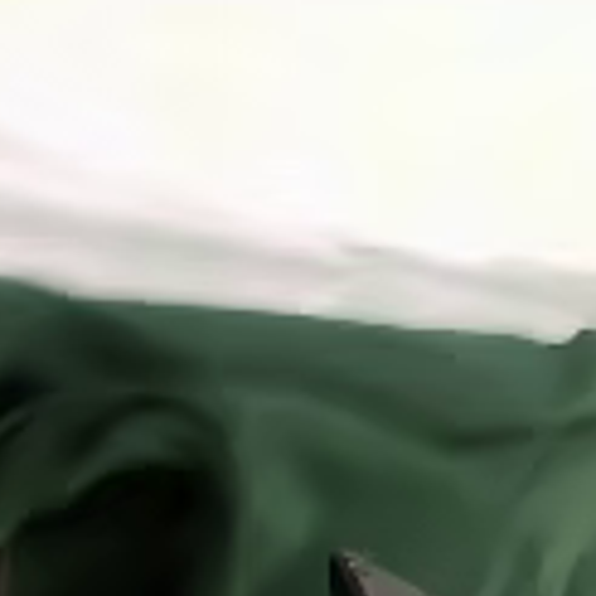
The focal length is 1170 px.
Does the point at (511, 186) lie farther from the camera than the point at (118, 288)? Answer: Yes.
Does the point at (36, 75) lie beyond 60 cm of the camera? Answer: No.
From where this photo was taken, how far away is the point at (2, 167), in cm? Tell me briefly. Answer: 22.8 cm.
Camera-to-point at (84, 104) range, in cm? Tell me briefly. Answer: 24.1 cm or so.
